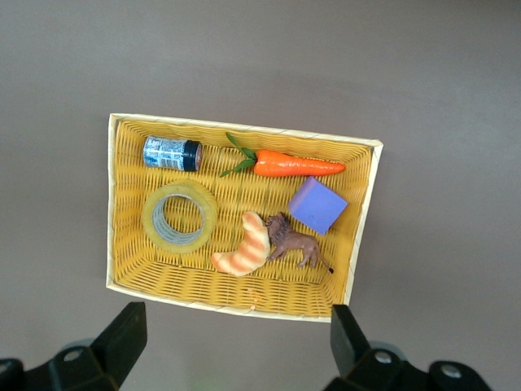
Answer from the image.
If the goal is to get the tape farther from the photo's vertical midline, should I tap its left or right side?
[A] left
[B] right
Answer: B
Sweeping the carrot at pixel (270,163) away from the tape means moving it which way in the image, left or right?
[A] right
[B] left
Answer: A
